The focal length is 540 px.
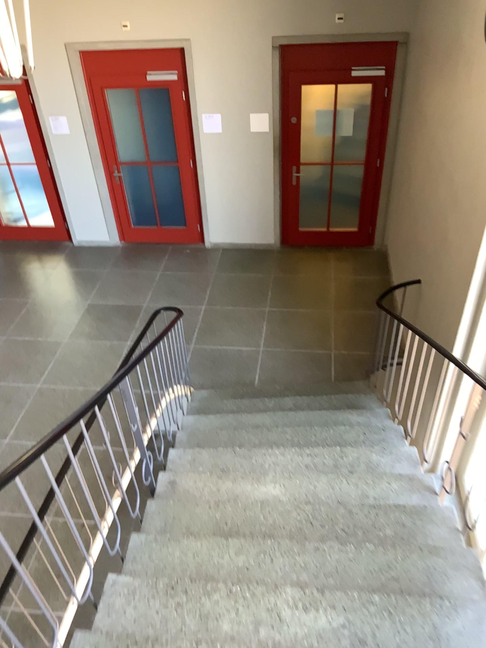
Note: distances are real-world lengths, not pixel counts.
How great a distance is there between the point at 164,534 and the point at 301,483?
852 mm

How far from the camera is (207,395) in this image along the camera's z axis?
4.72m

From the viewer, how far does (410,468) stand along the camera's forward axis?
131 inches

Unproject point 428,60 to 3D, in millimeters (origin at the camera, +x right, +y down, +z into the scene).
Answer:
(1563, -2156, 4543)

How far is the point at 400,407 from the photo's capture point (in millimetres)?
3854

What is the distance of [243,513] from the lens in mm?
2861

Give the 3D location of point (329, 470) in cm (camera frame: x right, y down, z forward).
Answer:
(53, 93, 328)

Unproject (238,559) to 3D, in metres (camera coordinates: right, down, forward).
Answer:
(-0.02, 1.11, 2.47)

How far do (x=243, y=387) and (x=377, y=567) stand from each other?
98.5 inches

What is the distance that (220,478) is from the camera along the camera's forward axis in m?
3.22

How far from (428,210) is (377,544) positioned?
2.71 meters

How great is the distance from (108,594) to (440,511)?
1722 mm

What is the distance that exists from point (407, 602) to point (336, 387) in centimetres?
277

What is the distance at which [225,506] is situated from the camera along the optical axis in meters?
2.94

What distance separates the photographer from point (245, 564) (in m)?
2.43

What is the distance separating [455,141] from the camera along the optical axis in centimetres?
362

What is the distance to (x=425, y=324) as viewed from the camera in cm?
425
